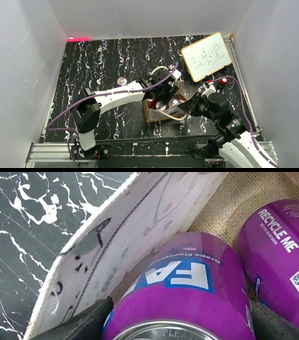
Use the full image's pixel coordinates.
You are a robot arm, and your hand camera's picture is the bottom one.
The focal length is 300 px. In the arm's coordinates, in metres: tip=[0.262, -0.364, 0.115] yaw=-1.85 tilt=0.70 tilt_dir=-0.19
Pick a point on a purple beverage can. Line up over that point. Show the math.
Purple beverage can: pixel (180, 314)
Where the gripper would land: (181, 308)
Gap right in the image ≈ 0.004 m
Gap up in the image ≈ 0.012 m (measured parallel to the ground, though from here the point appears below the landing spot)
Image right, in the arm's axes = (cos(yaw), sin(yaw)) = (cos(-1.85), sin(-1.85)) = (-0.276, -0.961)
Image up, in the arm's axes = (-sin(yaw), cos(yaw)) = (0.961, -0.276)
Move = gap right × image right + gap up × image up = 0.004 × (-0.276, -0.961) + 0.012 × (0.961, -0.276) = (0.010, -0.007) m
Goal = tip + move = (0.262, -0.364) + (0.010, -0.007) = (0.272, -0.371) m
Distance to move = √(0.010² + (-0.007)²) = 0.012 m
Already lined up (within 0.02 m)? 0.012 < 0.02, so yes
